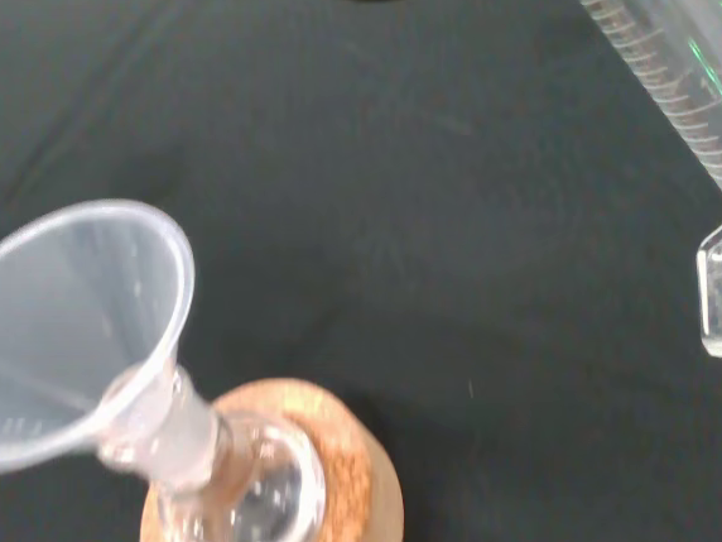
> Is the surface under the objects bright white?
No, it's dark, nearly black.
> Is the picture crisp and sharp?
No, it's somewhat blurry, especially around the objects at the lower left.
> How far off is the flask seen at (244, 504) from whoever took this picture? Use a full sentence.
From the viewpoint of this photo, the flask seen at (244, 504) is 21.8 centimeters away.
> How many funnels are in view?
Just one.
